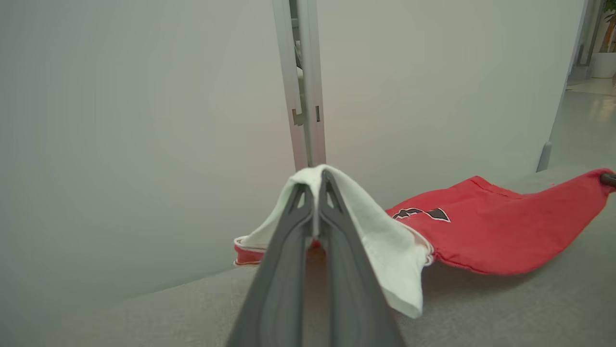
In three-dimensional space, how far apart are the point at <379, 171> and the grey post near <312, 77>?
0.314 m or so.
Checking: how far is the point at <379, 171> from my camera right now?
0.641 m, roughly.
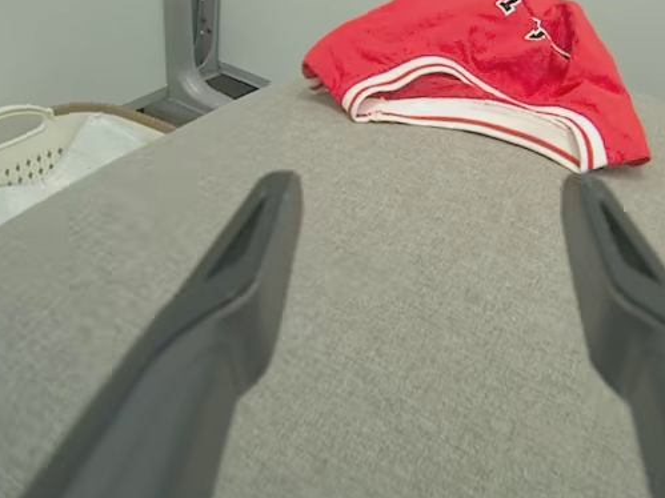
In three-dimensional space, how far apart are the garment near <483, 65> and the basket near <17, 160>?
0.570 m or so.
Checking: how far is the basket near <17, 160> from my camera right now?
0.769 m, roughly.
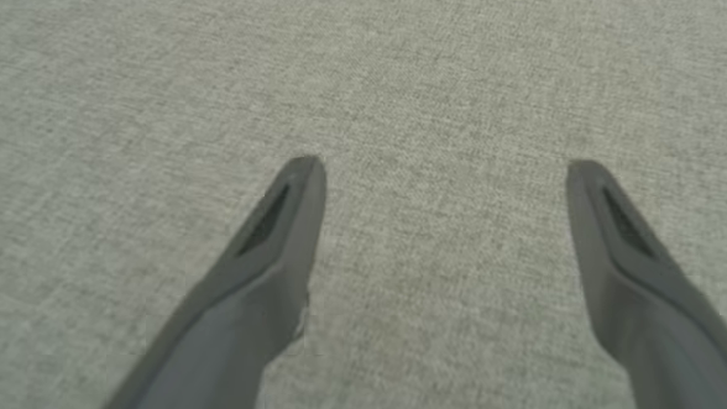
In three-dimensional space, how far apart are the point at <385, 84> and the point at <387, 277>?
0.061 m or so.
Checking: how far is the point at <723, 224> from my camera right now?
0.129 m, roughly.
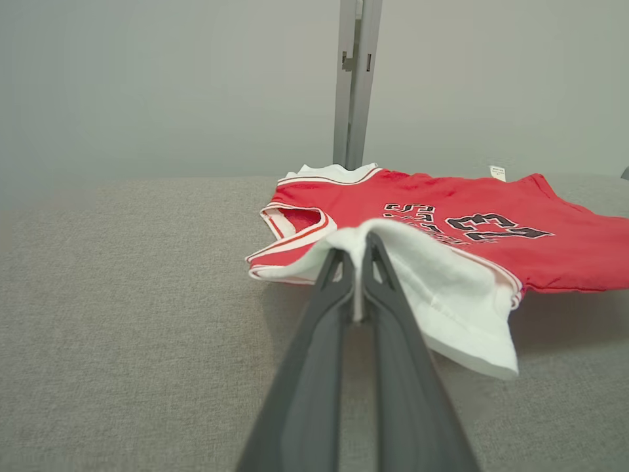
In three-dimensional space, how far apart are the garment near <452, 229> and the point at <339, 48>?
0.493 m or so.
Checking: how far is the point at <339, 48> from my camera right now?
0.632 m, roughly.
